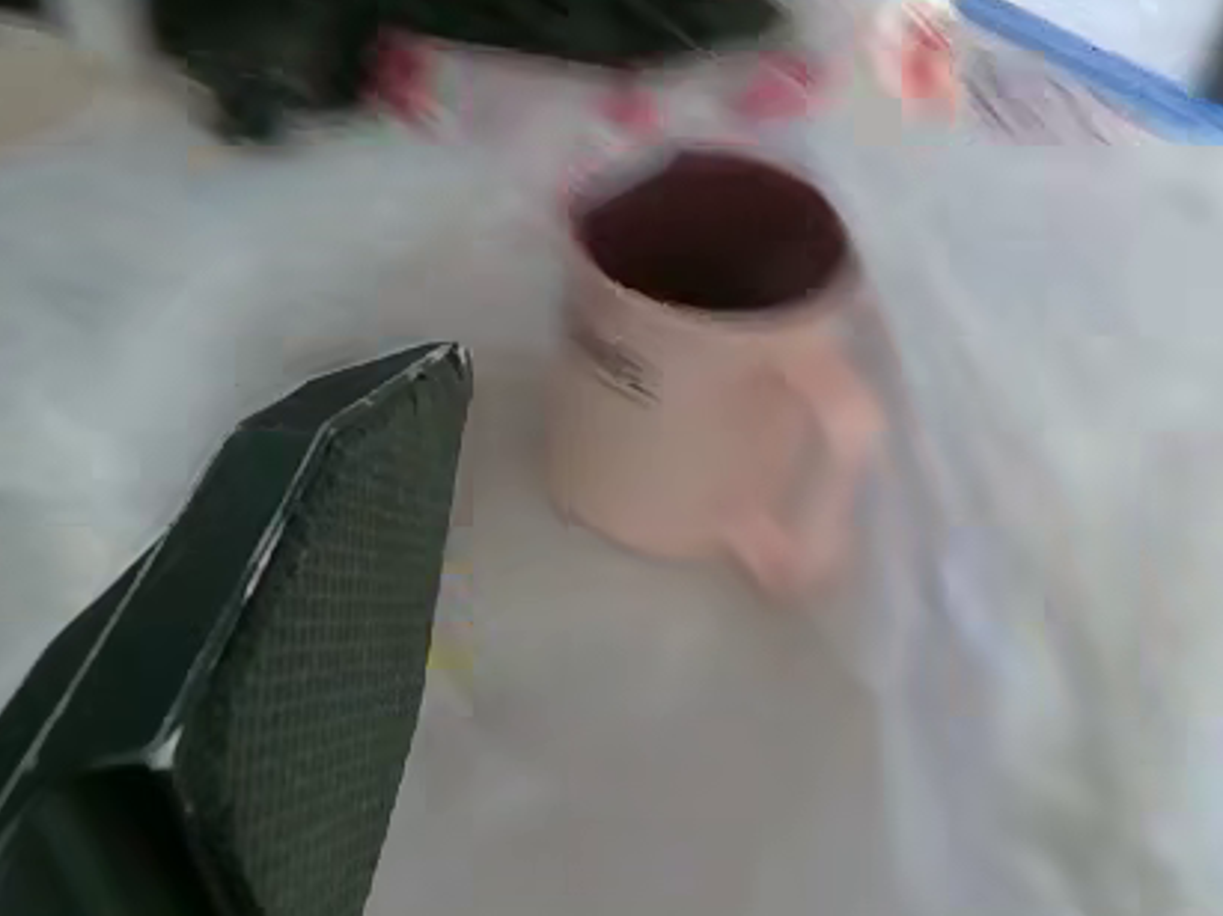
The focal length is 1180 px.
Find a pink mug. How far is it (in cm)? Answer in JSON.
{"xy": [742, 429], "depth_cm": 29.0}
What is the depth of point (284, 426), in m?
0.078
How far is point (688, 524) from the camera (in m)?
0.313
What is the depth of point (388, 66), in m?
0.215
